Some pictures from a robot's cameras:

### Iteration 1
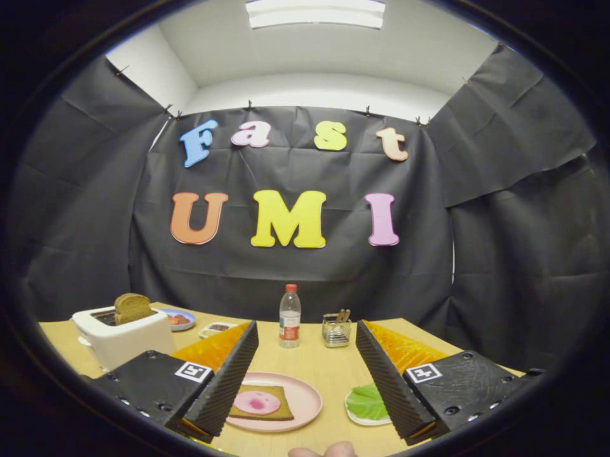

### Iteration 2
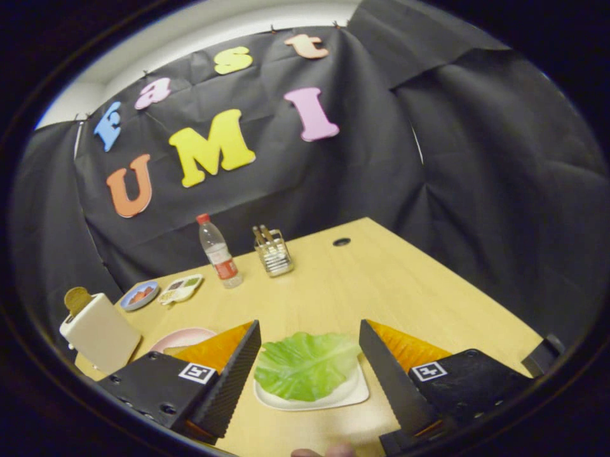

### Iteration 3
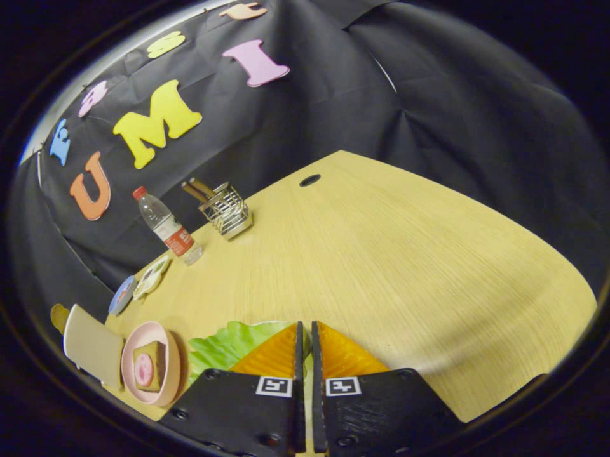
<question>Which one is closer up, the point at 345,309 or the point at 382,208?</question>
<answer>the point at 345,309</answer>
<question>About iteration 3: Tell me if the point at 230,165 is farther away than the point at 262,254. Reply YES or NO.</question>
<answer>YES</answer>
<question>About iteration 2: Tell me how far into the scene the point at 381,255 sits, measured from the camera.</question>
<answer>458mm</answer>
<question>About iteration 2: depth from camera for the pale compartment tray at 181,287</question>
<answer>563mm</answer>
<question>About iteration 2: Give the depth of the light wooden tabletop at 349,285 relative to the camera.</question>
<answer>385mm</answer>
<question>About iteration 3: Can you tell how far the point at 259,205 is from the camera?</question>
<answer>524mm</answer>
